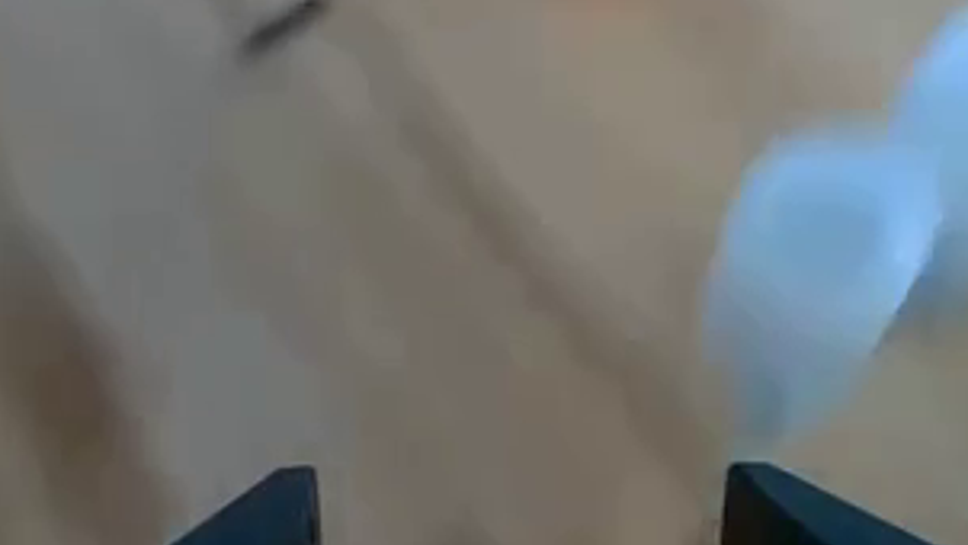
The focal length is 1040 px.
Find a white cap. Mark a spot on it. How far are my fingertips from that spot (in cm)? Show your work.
Where the fingertips would meet: at (540, 508), depth ~ 10.9 cm
White cap: at (828, 229), depth ~ 16.8 cm
Ahead = object depth - fingertip depth = 16.8 - 10.9 = 5.9 cm
Right of the fingertips ~ 5.2 cm
Down from the fingertips ~ -3.5 cm
Total distance = sqrt(ahead**2 + right**2 + down**2) = sqrt(5.9**2 + 5.2**2 + (-3.5)**2) = 8.6 cm
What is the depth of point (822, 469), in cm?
21.1
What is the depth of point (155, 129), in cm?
44.3
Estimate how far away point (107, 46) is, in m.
0.466
